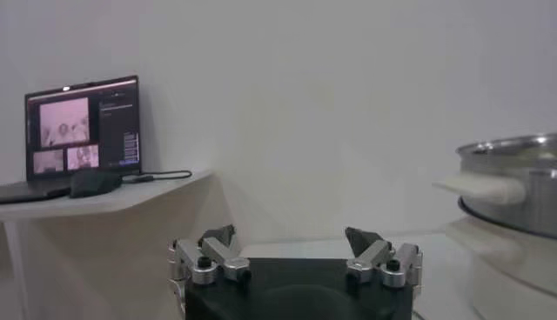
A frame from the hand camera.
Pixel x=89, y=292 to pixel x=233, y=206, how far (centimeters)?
Around 52.8 centimeters
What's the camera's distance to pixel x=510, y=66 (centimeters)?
Around 60.0 centimeters
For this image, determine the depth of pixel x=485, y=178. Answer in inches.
Around 11.7 inches
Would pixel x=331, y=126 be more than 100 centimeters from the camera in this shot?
Nope
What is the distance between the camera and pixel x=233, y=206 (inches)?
Around 28.8 inches
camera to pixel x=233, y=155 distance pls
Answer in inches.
Around 28.4 inches
